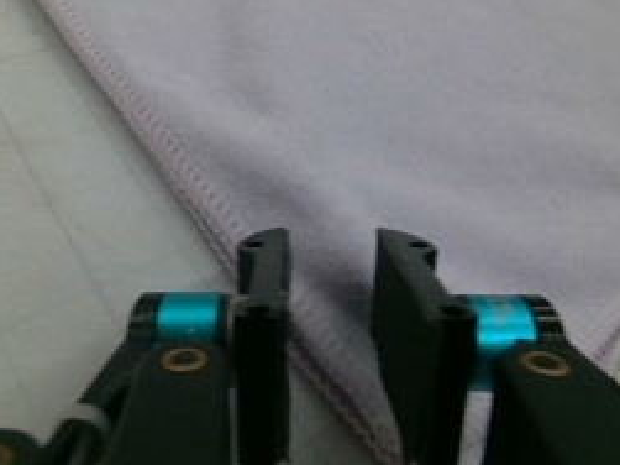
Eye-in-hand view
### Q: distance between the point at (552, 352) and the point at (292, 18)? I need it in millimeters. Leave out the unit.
132

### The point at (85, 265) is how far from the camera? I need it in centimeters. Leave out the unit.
10.9

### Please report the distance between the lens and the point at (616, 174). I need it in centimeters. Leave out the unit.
17.0

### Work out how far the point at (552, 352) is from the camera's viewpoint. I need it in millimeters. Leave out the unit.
73

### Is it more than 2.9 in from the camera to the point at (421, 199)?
Yes

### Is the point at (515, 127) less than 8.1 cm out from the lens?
No

